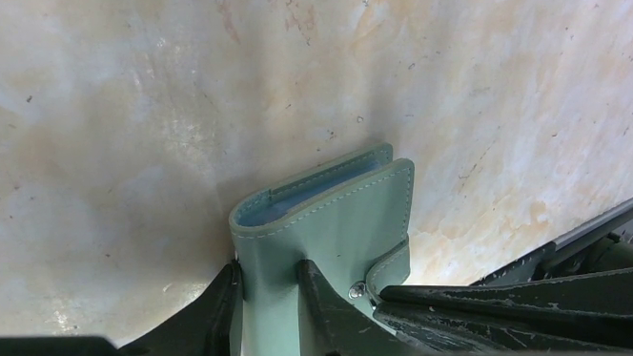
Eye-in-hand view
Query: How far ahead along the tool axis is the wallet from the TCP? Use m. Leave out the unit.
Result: 0.010
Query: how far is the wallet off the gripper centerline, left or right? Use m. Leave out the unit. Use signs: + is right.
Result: 0.020
